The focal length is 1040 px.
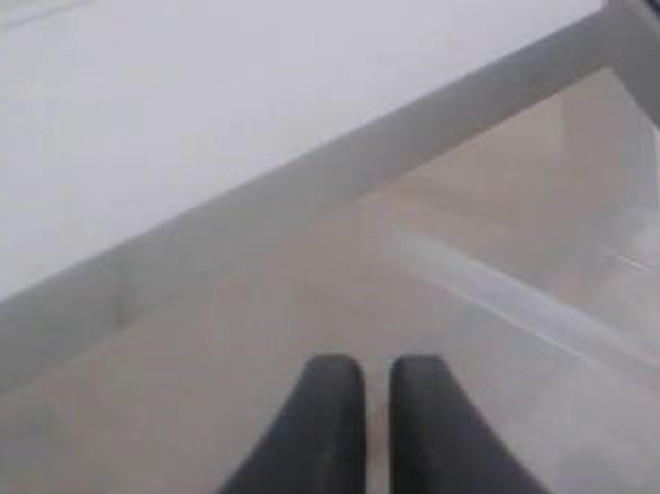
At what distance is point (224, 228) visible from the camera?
20.0cm

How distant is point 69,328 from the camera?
18.3 cm

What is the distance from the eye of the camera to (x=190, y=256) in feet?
0.64

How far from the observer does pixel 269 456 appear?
0.09 m

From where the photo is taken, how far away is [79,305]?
0.18 m

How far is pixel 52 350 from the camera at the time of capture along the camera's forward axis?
7.16 inches

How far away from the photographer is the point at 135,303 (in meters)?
0.19

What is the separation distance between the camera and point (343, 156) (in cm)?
21.6

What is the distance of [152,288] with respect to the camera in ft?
0.63
